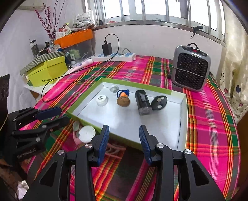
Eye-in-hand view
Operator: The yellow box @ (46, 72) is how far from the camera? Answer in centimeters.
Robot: About 35cm.
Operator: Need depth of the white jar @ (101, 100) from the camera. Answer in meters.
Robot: About 0.23m.
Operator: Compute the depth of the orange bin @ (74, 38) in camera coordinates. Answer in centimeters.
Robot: About 42cm.
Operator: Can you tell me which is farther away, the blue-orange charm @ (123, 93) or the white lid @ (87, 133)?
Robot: The blue-orange charm.
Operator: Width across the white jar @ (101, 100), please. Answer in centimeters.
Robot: About 3cm.
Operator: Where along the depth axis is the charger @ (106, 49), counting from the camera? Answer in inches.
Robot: About 18in.
